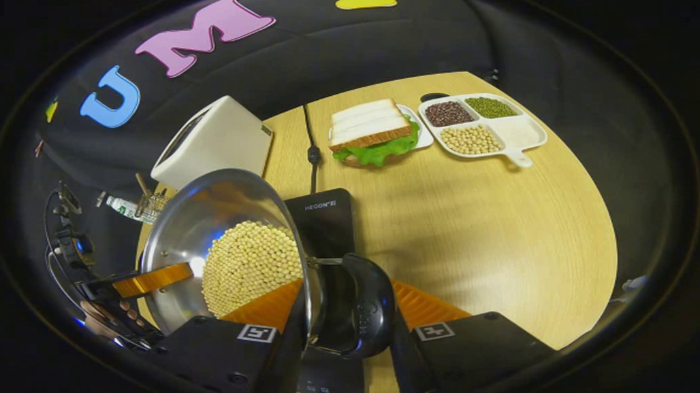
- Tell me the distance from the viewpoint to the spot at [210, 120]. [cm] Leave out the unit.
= 21.9
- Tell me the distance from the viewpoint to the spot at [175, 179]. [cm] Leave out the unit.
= 21.5
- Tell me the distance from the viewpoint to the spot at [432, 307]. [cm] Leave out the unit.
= 8.7
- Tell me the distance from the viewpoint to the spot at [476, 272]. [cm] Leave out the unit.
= 14.3
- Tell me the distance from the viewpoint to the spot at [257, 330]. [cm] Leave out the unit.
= 6.0
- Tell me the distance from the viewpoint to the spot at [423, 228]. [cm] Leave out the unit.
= 18.3
